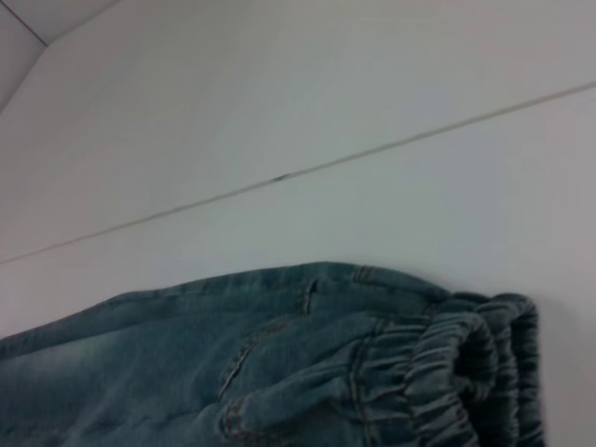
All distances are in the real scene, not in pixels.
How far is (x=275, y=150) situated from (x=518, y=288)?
24.5 cm

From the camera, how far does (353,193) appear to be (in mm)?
376

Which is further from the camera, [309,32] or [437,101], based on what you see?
[309,32]

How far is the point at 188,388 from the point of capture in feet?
1.092

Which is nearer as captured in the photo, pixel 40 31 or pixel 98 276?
pixel 98 276

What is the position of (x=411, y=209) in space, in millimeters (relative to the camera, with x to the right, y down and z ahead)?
(65, -9, 339)

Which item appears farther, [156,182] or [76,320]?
[156,182]

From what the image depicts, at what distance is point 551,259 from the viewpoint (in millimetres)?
271

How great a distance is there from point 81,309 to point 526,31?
15.98 inches

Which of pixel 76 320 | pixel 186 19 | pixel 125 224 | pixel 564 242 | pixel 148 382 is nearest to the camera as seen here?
pixel 564 242

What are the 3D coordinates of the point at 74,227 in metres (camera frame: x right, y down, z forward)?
(-0.236, 0.003, 0.585)

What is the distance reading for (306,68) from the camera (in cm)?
51.0

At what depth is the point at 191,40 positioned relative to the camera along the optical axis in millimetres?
706

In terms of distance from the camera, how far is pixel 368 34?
1.590 feet

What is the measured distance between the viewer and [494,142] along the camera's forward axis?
0.334 meters

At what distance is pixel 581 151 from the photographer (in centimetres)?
29.8

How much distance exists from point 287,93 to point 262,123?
36mm

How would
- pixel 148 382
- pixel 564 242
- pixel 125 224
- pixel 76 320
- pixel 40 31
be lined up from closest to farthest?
pixel 564 242 < pixel 148 382 < pixel 76 320 < pixel 125 224 < pixel 40 31

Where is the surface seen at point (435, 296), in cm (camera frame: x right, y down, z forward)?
(6.7, 3.6, 28.7)

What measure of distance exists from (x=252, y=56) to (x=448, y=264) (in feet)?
1.213

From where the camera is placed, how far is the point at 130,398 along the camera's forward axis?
1.187 ft

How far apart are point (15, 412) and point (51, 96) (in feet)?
2.010

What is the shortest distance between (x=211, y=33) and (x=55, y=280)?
34.0cm
